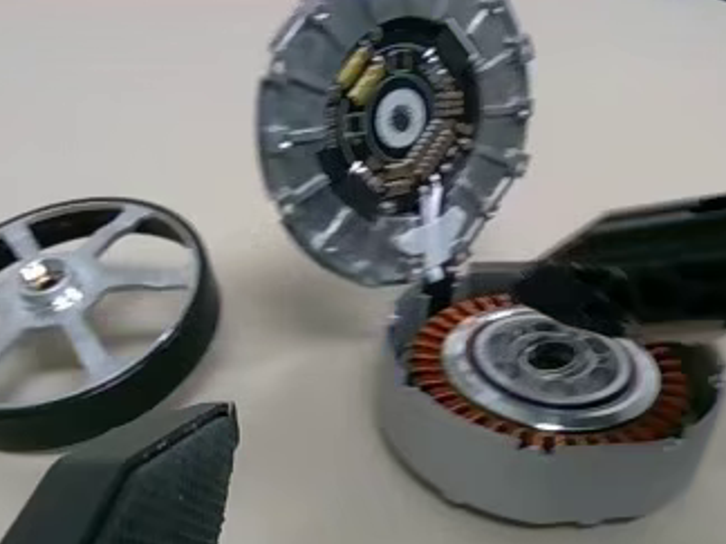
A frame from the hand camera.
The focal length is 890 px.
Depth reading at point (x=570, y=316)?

about 21.3 centimeters

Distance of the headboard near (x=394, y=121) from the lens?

This photo doesn't show any headboard.

